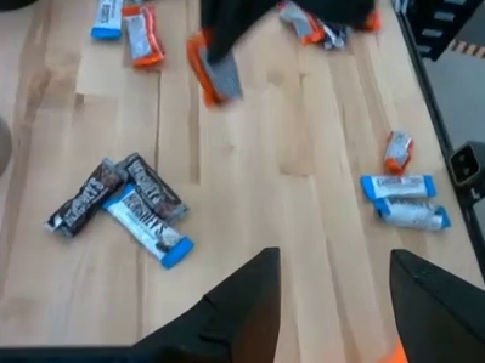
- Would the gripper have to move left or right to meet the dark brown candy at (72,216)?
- Left, that's it.
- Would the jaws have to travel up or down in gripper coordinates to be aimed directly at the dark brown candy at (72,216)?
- The gripper should go down.
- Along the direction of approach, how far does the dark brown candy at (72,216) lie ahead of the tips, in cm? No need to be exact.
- 23 cm in the pointing direction.
